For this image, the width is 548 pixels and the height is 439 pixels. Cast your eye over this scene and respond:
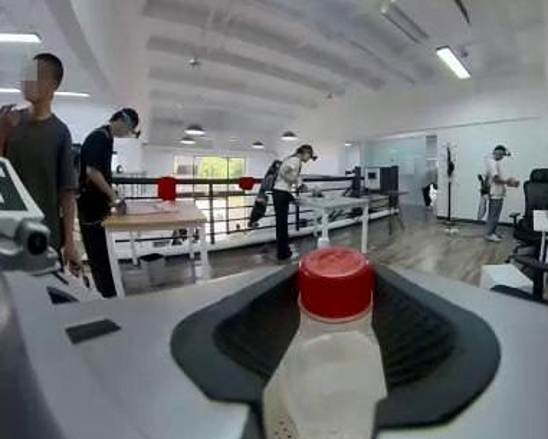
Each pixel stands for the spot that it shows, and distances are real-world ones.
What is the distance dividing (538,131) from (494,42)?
74.81 inches

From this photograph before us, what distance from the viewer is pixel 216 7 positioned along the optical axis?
1.986 meters

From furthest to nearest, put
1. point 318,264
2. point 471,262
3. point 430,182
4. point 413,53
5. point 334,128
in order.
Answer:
point 334,128, point 430,182, point 413,53, point 471,262, point 318,264

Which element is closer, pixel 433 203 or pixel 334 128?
pixel 433 203

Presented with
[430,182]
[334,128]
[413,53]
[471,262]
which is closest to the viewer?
[471,262]

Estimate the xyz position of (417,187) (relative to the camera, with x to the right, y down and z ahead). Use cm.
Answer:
(342.6, -62.6, 442.8)

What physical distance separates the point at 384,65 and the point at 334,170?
289.2 centimetres

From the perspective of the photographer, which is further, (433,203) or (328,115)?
(328,115)

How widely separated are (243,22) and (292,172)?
2.784 m

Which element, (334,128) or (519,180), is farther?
(334,128)

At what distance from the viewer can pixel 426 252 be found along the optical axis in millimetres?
2618

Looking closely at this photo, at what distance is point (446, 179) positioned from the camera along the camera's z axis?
3.655m

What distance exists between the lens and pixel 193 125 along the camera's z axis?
5.713m

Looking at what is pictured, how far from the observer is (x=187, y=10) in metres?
2.506

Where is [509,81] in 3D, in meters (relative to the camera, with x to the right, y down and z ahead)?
(4.311, -2.354, 1.894)

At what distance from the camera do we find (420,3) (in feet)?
3.400

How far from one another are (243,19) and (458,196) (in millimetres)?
5454

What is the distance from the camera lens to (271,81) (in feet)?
16.393

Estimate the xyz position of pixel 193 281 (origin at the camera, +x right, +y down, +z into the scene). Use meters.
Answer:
(-0.843, 0.654, 2.367)

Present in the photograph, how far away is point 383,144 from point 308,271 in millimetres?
5888

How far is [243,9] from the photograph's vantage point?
241.0cm

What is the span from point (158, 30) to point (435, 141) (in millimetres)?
6397

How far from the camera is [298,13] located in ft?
7.252
